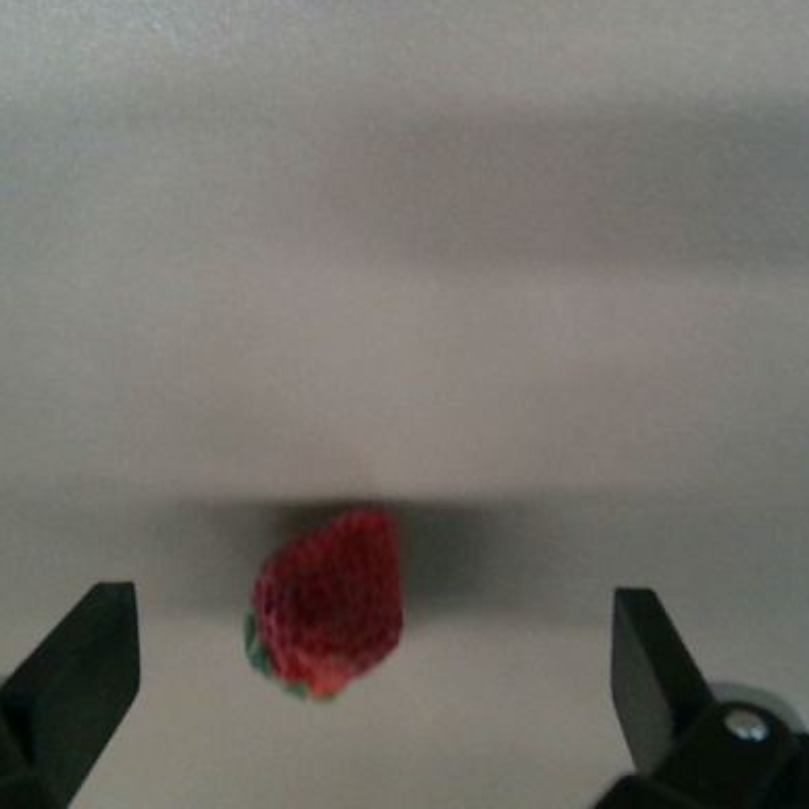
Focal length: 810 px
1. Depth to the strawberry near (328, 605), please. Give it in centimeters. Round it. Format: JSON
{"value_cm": 16}
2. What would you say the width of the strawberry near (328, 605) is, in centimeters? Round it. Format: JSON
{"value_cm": 3}
